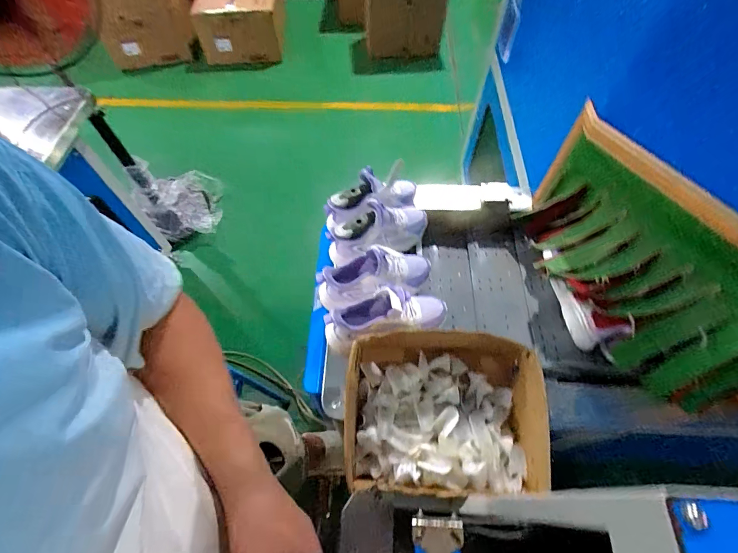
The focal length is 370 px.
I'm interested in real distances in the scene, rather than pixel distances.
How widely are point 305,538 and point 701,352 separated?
2.332ft

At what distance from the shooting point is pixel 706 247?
0.626 meters

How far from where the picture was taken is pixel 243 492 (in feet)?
1.136

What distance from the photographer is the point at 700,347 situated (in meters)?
0.645

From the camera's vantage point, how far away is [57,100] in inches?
47.60

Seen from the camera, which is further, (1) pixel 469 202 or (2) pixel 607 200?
(1) pixel 469 202

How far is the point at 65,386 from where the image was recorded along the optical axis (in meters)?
0.213

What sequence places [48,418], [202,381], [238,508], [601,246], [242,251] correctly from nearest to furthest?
[48,418] < [238,508] < [202,381] < [601,246] < [242,251]

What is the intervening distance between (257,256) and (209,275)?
0.278m

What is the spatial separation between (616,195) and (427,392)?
0.535m

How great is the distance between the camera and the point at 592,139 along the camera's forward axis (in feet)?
2.394

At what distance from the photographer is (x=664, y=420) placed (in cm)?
65.1

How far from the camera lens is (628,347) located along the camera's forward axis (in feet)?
2.334

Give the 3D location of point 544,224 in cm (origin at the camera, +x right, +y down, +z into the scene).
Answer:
(41.6, -12.3, 87.7)

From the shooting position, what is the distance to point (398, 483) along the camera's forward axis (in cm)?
58.5

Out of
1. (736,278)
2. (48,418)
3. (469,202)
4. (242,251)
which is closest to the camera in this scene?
(48,418)

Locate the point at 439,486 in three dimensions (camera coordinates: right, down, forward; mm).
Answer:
(108, 323, 571)

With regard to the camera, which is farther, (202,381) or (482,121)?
(482,121)

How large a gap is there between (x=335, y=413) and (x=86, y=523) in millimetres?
485

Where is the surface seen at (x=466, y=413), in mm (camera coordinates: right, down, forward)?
(171, 241, 650)

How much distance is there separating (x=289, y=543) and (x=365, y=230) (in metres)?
0.565

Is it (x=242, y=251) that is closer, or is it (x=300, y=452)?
(x=300, y=452)

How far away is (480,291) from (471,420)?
331 millimetres
